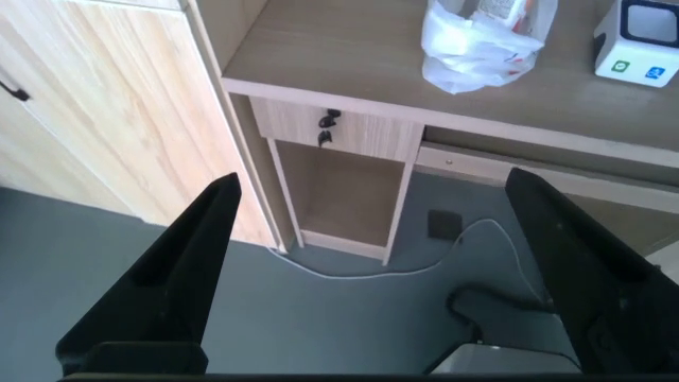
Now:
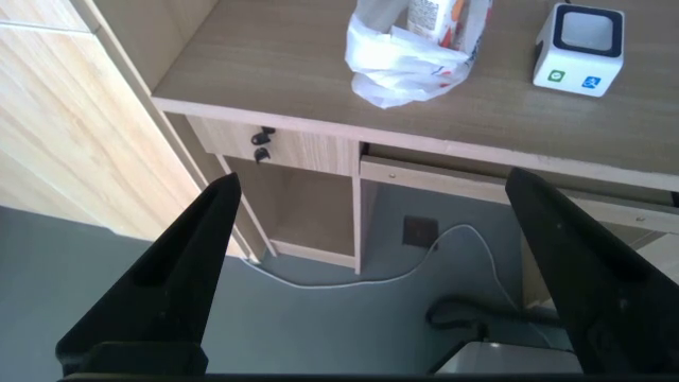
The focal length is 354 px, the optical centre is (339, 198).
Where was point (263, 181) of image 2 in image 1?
[303, 169]
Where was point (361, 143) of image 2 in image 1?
[425, 128]
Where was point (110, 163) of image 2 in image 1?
[160, 146]
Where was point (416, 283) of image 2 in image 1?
[442, 275]
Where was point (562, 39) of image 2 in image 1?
[629, 31]
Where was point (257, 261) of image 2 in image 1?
[284, 251]
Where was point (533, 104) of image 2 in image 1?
[596, 93]
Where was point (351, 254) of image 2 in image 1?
[383, 244]
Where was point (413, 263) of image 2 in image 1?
[438, 256]
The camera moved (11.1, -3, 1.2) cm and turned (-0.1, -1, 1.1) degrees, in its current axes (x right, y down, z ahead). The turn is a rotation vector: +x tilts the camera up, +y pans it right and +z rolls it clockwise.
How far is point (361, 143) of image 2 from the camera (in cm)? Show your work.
Same point in image 1: (425, 128)
Lens distortion: small
Without the rotation = (425, 128) rotated by (0.1, 1, -1.1) degrees = (430, 125)
Disparity in x = 430 - 361 = 69 px
Pixels from centre = 430 - 339 = 91 px
Depth = (focal length * move right - pixels from centre * move ahead) / disparity = (354 * 11.1 - 91 * 1.2) / 69 = (3929.4 - 109.2) / 69 = 3820.2 / 69 = 55.4 cm
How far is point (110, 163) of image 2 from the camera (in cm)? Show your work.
Same point in image 1: (160, 146)
Lens distortion: small
Without the rotation = (160, 146) rotated by (0.1, 1, -1.1) degrees = (167, 149)
Disparity in x = 167 - 110 = 57 px
Pixels from centre = 167 - 339 = -172 px
Depth = (focal length * move right - pixels from centre * move ahead) / disparity = (354 * 11.1 - (-172) * 1.2) / 57 = (3929.4 - (-206.4)) / 57 = 4135.8 / 57 = 72.6 cm
